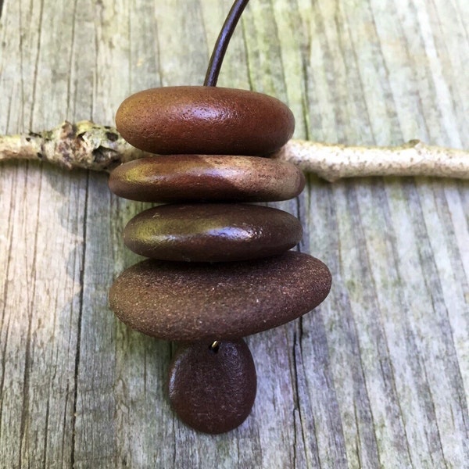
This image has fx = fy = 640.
Tell me if the small oval hanging stone near (213, 384) is wider than 3 centimeters. True or false?
false

What's the physical length of the stacked stone cairn? Report lengths in centimetres. A rough figure will do.
The true length of the stacked stone cairn, not its pixel size, is 6 centimeters.

Find the depth of the smooth beach pebble near (217, 296). Report lengths in centimetres. A rough figure will do.
The scene depth at the smooth beach pebble near (217, 296) is 11 centimeters.

how long the smooth beach pebble near (217, 296) in real life
Report lengths in centimetres. A rough figure will do.
The longest side of the smooth beach pebble near (217, 296) is approximately 4 centimeters.

Estimate the distance that separates the stacked stone cairn near (210, 241) and the smooth beach pebble near (217, 296). Report lengths in centimetres. A rough figure will do.
A string stretched from the stacked stone cairn near (210, 241) to the smooth beach pebble near (217, 296) would measure 1 centimeter.

